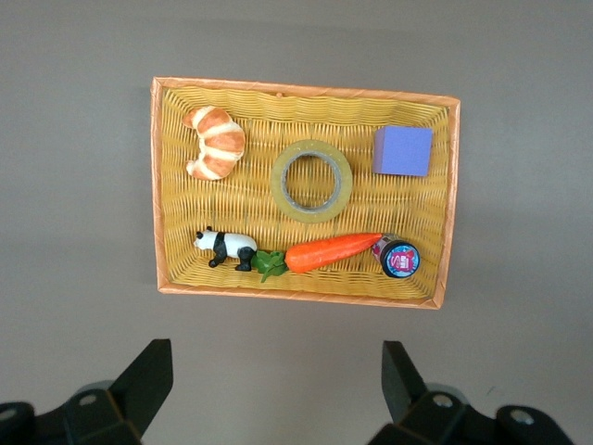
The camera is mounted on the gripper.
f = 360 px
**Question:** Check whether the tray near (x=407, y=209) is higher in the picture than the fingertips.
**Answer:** Yes.

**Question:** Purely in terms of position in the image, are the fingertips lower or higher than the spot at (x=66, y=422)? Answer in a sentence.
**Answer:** The fingertips are higher in the image.

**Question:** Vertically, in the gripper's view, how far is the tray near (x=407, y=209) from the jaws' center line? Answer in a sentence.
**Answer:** To bring the jaws onto the tray near (x=407, y=209) vertically in the wrist view, the gripper should travel 56 millimetres up.

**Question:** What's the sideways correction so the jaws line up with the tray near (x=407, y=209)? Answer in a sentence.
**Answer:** Centering the tool tip on the tray near (x=407, y=209) calls for a sideways translation of 169 millimetres right.

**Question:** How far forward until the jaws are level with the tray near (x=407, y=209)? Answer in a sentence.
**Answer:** In the gripper's forward direction, the gap from the tips to the tray near (x=407, y=209) measures 373 millimetres.

